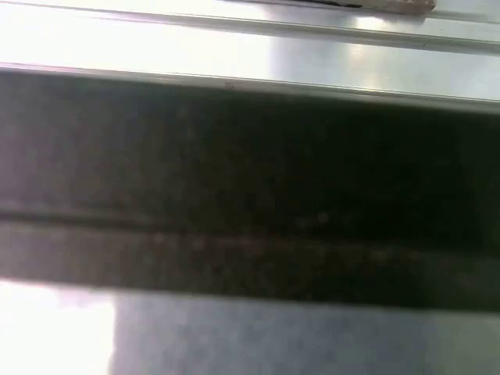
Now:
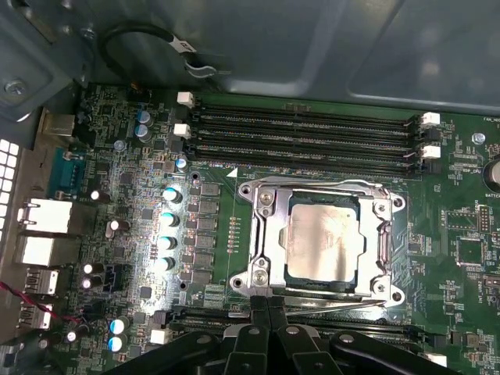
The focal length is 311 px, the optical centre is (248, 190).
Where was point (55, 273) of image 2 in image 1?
out of view
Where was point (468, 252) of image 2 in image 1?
out of view
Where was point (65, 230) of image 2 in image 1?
out of view
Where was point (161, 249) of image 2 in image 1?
out of view
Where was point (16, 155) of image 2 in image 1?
out of view
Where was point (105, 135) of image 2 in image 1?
out of view
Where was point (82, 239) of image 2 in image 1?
out of view
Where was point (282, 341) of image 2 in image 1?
on the gripper
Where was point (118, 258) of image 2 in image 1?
out of view
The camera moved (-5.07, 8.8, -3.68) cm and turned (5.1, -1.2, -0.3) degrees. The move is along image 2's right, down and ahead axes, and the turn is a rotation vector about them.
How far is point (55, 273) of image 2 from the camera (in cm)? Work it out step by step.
In image 1: out of view, so can't triangulate
Depth ≈ 16.8 cm
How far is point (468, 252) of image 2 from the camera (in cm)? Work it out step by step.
In image 1: out of view, so can't triangulate
Depth ≈ 18.7 cm
